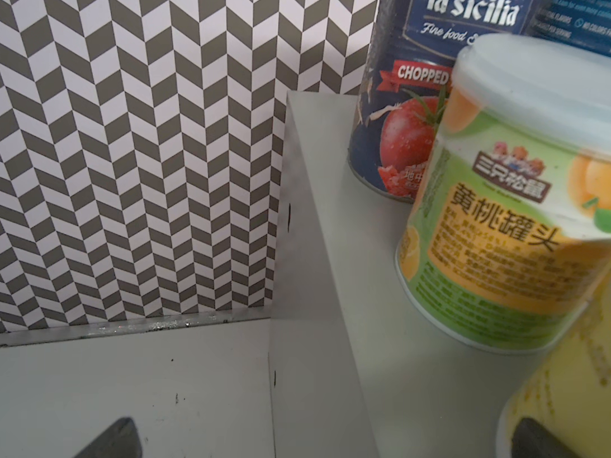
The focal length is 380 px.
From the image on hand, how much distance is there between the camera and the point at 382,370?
13.1 centimetres

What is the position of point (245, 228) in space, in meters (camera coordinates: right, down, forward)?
(-0.079, 0.002, 0.519)

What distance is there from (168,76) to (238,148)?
0.344ft

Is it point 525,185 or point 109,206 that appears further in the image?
point 109,206

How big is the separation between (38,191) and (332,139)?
1.186 feet

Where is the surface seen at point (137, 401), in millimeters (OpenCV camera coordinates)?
(-203, 198, 467)

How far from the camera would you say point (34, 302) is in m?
0.52

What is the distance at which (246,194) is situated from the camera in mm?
485

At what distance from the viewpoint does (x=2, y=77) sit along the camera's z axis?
1.178 feet

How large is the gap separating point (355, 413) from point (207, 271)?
0.45 m

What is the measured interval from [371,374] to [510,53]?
0.11m

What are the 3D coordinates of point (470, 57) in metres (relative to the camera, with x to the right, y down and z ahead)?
(0.053, -0.051, 0.115)

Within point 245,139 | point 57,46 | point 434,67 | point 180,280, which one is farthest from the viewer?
point 180,280

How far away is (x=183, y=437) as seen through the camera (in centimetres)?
44.2

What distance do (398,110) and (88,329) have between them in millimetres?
538

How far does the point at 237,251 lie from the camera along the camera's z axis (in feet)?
1.77

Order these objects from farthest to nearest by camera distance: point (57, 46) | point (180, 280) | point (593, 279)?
1. point (180, 280)
2. point (57, 46)
3. point (593, 279)

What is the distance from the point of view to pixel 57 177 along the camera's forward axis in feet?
1.39

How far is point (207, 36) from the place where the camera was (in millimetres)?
371

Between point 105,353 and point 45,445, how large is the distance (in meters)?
0.11

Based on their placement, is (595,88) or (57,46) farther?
(57,46)

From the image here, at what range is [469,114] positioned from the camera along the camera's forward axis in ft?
0.37

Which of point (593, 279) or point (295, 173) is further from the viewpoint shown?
point (295, 173)
